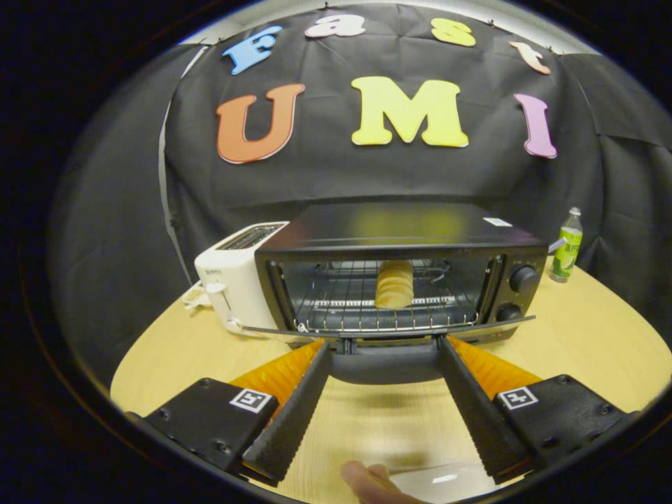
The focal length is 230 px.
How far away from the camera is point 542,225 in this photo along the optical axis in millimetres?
544

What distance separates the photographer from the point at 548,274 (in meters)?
0.379

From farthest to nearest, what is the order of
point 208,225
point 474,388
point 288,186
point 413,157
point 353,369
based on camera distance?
point 208,225 > point 288,186 > point 413,157 > point 353,369 > point 474,388

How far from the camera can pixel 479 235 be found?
0.204m

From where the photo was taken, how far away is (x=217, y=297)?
296mm

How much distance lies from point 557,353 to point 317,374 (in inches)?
13.48

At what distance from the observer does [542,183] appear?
0.495m

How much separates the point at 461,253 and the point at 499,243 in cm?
4.4

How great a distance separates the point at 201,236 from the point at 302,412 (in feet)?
2.632

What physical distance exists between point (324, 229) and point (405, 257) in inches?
4.15

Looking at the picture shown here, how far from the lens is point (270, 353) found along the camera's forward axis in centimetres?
29.8

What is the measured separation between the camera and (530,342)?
22.2 cm

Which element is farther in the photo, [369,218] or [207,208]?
[207,208]

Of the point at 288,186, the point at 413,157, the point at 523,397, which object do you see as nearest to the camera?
the point at 523,397

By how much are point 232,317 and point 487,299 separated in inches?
13.73

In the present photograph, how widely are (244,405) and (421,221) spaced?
0.876ft

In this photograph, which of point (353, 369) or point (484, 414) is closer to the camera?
point (484, 414)

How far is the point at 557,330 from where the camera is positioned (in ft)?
0.713

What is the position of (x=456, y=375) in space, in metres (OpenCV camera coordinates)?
(0.060, 0.075, 0.091)

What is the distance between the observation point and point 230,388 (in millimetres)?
74

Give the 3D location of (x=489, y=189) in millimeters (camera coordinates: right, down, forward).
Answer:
(434, -220, 535)

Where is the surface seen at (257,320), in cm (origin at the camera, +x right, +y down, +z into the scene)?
(-11.8, 11.1, 30.9)

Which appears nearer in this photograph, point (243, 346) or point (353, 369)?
point (353, 369)
